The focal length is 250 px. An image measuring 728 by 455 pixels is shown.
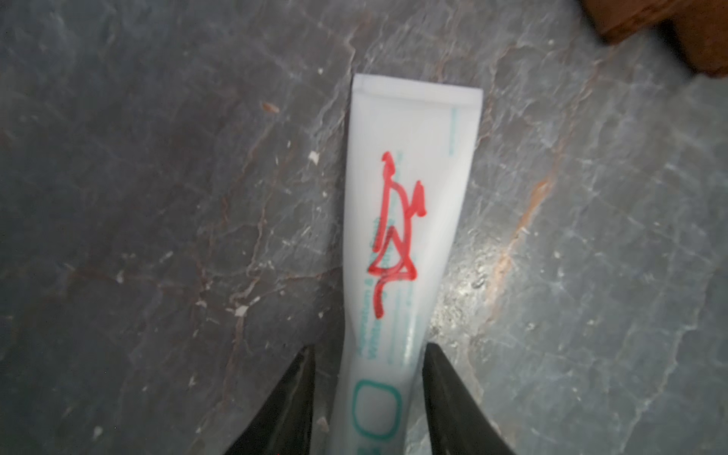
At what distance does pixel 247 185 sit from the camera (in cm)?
9.9

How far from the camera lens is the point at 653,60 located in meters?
0.105

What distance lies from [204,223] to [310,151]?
49mm

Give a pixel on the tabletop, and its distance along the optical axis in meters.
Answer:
(157, 157), 0.098 meters

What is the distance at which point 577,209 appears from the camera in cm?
10.5

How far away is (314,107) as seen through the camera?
0.100 metres

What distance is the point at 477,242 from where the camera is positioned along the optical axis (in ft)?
0.340

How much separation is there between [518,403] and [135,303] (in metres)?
0.158

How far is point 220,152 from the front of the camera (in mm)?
99

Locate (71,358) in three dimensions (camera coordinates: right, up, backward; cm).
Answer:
(-11.4, -5.0, -9.8)

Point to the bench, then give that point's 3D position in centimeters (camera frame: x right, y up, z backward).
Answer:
[157,197], at (-8.1, 0.9, -9.8)

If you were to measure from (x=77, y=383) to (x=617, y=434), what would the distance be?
0.220 m

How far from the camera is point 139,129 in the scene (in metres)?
0.098

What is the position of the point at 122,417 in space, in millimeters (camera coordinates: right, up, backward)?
(-95, -72, -99)

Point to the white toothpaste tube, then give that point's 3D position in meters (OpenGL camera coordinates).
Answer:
(410, 130), at (0.015, 0.029, -0.086)

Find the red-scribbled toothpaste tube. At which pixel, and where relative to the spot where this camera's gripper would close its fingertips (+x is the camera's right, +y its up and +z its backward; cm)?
[410,176], offset (1.5, 6.5, 1.0)

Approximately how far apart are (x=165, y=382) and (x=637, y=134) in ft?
0.701

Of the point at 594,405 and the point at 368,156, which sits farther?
the point at 594,405

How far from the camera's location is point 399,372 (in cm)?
8.2
